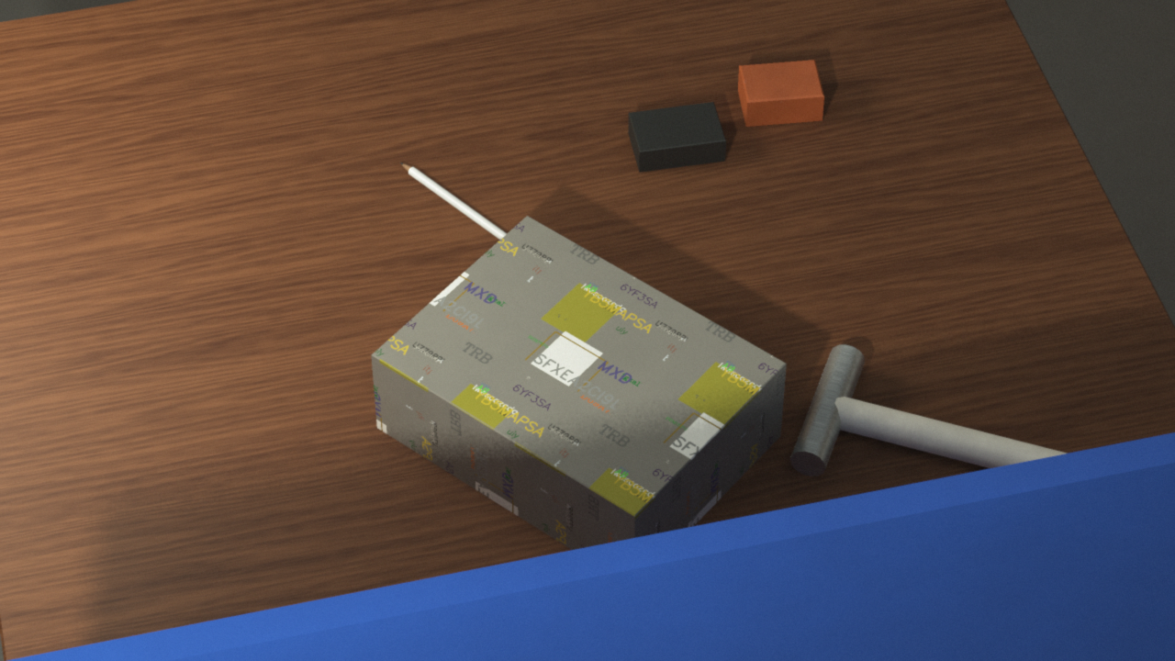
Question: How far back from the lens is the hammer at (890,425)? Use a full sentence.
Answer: The camera's distance to the hammer at (890,425) comes out to 2.12 m.

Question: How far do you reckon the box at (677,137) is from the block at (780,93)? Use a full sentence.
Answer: The estimated distance from the block at (780,93) to the box at (677,137) is 0.10 m.

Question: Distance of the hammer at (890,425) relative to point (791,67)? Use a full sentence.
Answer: The hammer at (890,425) lies at a distance from point (791,67) of about 0.38 m.

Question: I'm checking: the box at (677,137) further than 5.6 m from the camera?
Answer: no

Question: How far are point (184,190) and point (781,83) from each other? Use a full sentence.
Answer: Measured in 3D, the distance from point (184,190) to point (781,83) is 0.49 m.

